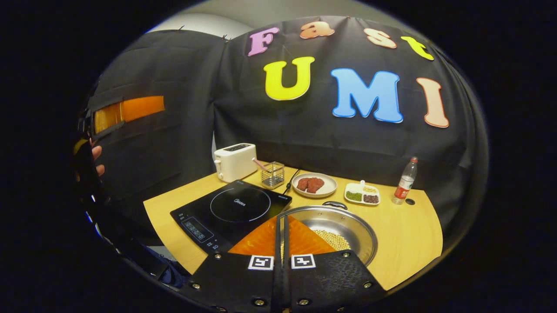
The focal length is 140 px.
<question>How far from the camera would you say point x=348, y=235 is in mm? Roughly is fine. Answer in a sentence.</question>
<answer>The image puts point x=348, y=235 at a depth of 284 millimetres.</answer>
<question>Tell me how far into the scene point x=279, y=119 sits, measured from the camera. (Unit: mm) Roughly is fine. Answer in a sentence.</question>
<answer>Measured from the camera, point x=279, y=119 is 792 millimetres away.</answer>
<question>From this vantage point, how far off is point x=270, y=54 in mm? Roughly is fine. Answer in a sentence.</question>
<answer>Point x=270, y=54 lies at roughly 681 millimetres from the camera.</answer>
<question>From the camera's point of view, which is nearer: point x=279, y=54 or point x=229, y=103? Answer in a sentence.</question>
<answer>Depth-wise, of point x=279, y=54 and point x=229, y=103, the nearer is point x=279, y=54.</answer>
<question>At what distance from the camera does point x=294, y=101 appear in mm? Roughly is fine. Answer in a sentence.</question>
<answer>Seen from the camera, point x=294, y=101 lies at a depth of 712 millimetres.</answer>
<question>How far is point x=382, y=176 from me, looking through this camera in mm? Roughly is fine. Answer in a sentence.</question>
<answer>The image puts point x=382, y=176 at a depth of 565 millimetres.</answer>
